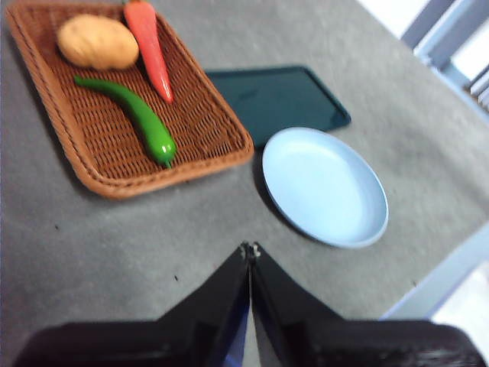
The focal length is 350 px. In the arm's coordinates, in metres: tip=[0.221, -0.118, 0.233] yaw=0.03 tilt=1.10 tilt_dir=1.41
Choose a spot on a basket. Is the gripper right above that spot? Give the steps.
Basket: pixel (92, 164)
Going straight down, the gripper lands: below the image
Error right in the image ≈ -0.095 m
Error up in the image ≈ 0.149 m
Image right, in the arm's axes = (cos(yaw), sin(yaw)) = (cos(0.03), sin(0.03)) = (1.000, 0.030)
Image up, in the arm's axes = (-sin(yaw), cos(yaw)) = (-0.030, 1.000)
Move = error right × image right + error up × image up = -0.095 × (1.000, 0.030) + 0.149 × (-0.030, 1.000) = (-0.099, 0.146) m
Target = tip + move = (0.221, -0.118) + (-0.099, 0.146) = (0.122, 0.028) m
Length of the move = √((-0.099)² + 0.146²) = 0.176 m
Lined up (within 0.02 m)? 0.176 ≥ 0.02, so no
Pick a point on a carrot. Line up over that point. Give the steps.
Carrot: pixel (149, 47)
Going straight down, the gripper lands: below the image
Error right in the image ≈ -0.083 m
Error up in the image ≈ 0.366 m
Image right, in the arm's axes = (cos(yaw), sin(yaw)) = (cos(0.03), sin(0.03)) = (1.000, 0.030)
Image up, in the arm's axes = (-sin(yaw), cos(yaw)) = (-0.030, 1.000)
Move = error right × image right + error up × image up = -0.083 × (1.000, 0.030) + 0.366 × (-0.030, 1.000) = (-0.094, 0.364) m
Target = tip + move = (0.221, -0.118) + (-0.094, 0.364) = (0.127, 0.246) m
Length of the move = √((-0.094)² + 0.364²) = 0.376 m
Lined up to begin with (within 0.02 m)? 0.376 ≥ 0.02, so no
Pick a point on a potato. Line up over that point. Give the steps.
Potato: pixel (97, 41)
Going straight down, the gripper lands: below the image
Error right in the image ≈ -0.138 m
Error up in the image ≈ 0.331 m
Image right, in the arm's axes = (cos(yaw), sin(yaw)) = (cos(0.03), sin(0.03)) = (1.000, 0.030)
Image up, in the arm's axes = (-sin(yaw), cos(yaw)) = (-0.030, 1.000)
Move = error right × image right + error up × image up = -0.138 × (1.000, 0.030) + 0.331 × (-0.030, 1.000) = (-0.148, 0.327) m
Target = tip + move = (0.221, -0.118) + (-0.148, 0.327) = (0.073, 0.209) m
Length of the move = √((-0.148)² + 0.327²) = 0.359 m
Lined up to begin with (within 0.02 m)? 0.359 ≥ 0.02, so no
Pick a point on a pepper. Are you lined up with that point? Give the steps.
Pepper: pixel (134, 116)
Going straight down, the gripper lands: below the image
Error right in the image ≈ -0.078 m
Error up in the image ≈ 0.256 m
Image right, in the arm's axes = (cos(yaw), sin(yaw)) = (cos(0.03), sin(0.03)) = (1.000, 0.030)
Image up, in the arm's axes = (-sin(yaw), cos(yaw)) = (-0.030, 1.000)
Move = error right × image right + error up × image up = -0.078 × (1.000, 0.030) + 0.256 × (-0.030, 1.000) = (-0.086, 0.254) m
Target = tip + move = (0.221, -0.118) + (-0.086, 0.254) = (0.135, 0.136) m
Length of the move = √((-0.086)² + 0.254²) = 0.268 m
Lined up (within 0.02 m)? 0.268 ≥ 0.02, so no
